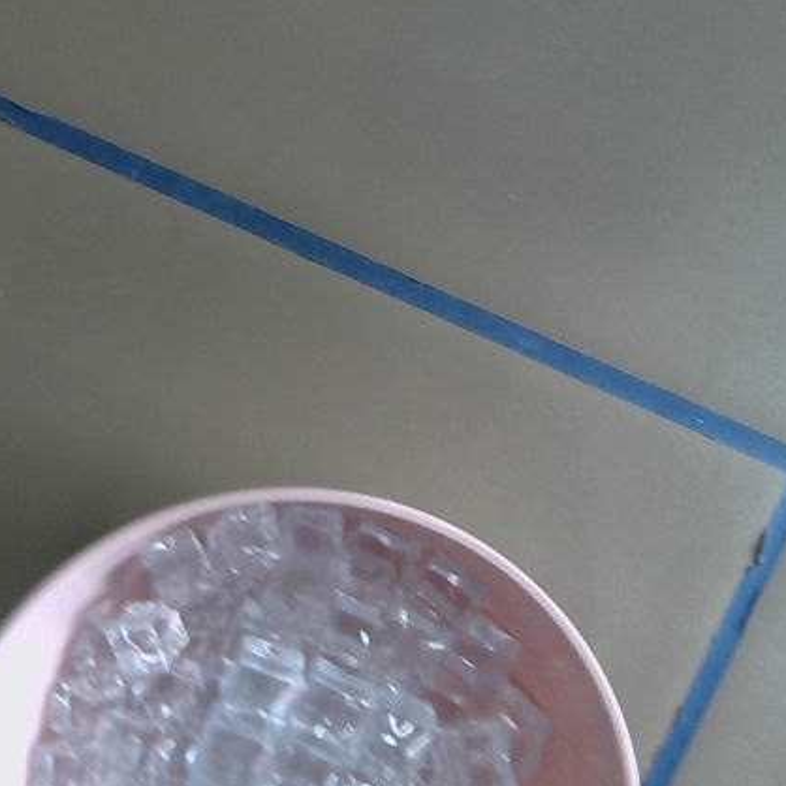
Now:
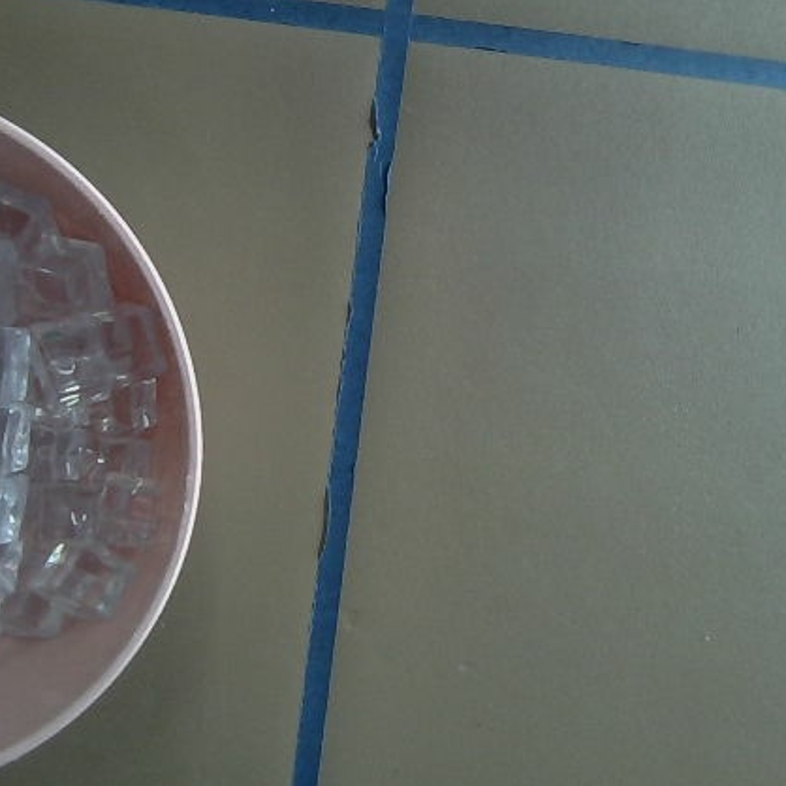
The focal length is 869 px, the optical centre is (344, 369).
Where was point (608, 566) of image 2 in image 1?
out of view
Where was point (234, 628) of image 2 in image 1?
out of view
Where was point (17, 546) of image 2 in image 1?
out of view
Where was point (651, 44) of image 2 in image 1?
out of view
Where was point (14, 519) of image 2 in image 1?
out of view
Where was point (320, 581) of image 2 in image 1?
out of view
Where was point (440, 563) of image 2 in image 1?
out of view
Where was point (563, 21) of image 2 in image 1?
out of view
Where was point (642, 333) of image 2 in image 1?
out of view
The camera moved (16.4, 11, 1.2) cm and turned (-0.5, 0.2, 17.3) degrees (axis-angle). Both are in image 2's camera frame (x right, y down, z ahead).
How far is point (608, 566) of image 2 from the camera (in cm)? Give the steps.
Same point in image 1: out of view, so can't triangulate
Estimated depth ≈ 34.3 cm
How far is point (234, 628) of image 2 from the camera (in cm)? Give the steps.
Same point in image 1: out of view, so can't triangulate
Estimated depth ≈ 33.9 cm
